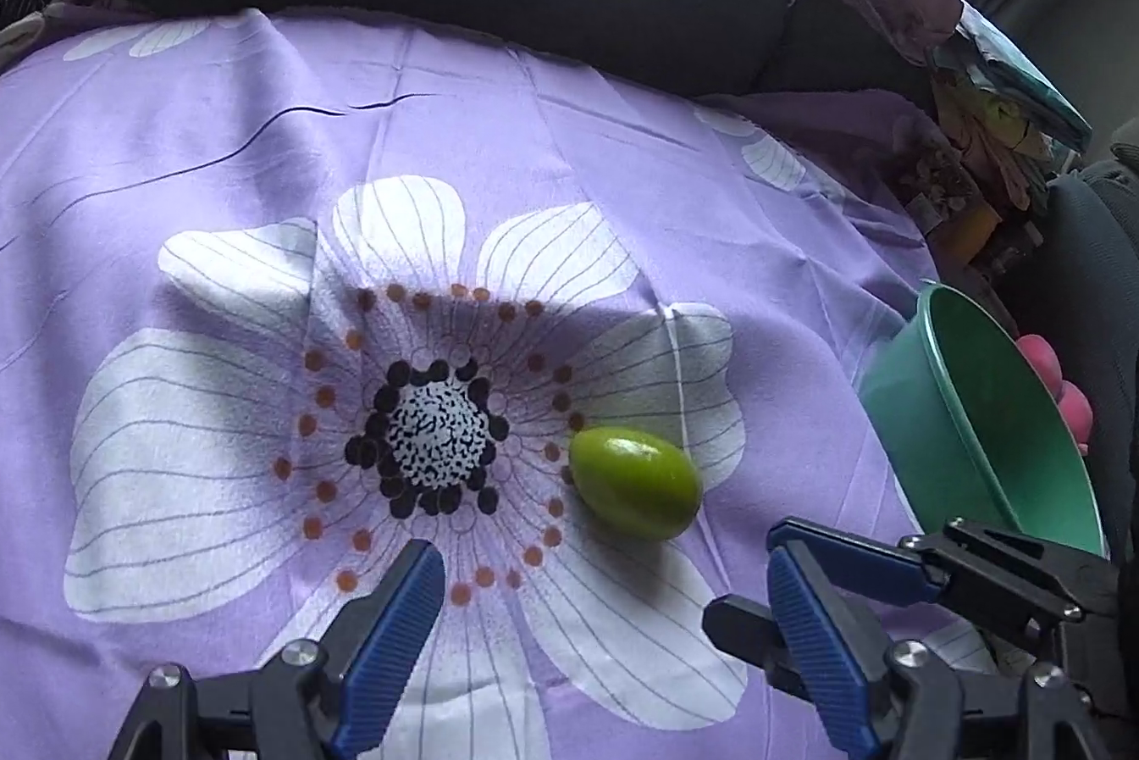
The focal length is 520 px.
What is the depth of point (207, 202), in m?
0.150
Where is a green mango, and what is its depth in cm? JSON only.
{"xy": [632, 476], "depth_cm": 15.4}
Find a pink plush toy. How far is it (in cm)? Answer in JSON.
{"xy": [1045, 358], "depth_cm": 46.1}
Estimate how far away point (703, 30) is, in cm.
40.8
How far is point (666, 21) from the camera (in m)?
0.390
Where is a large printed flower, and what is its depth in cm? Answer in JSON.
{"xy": [420, 381], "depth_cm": 14.3}
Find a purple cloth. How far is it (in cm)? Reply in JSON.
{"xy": [255, 324], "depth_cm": 11.9}
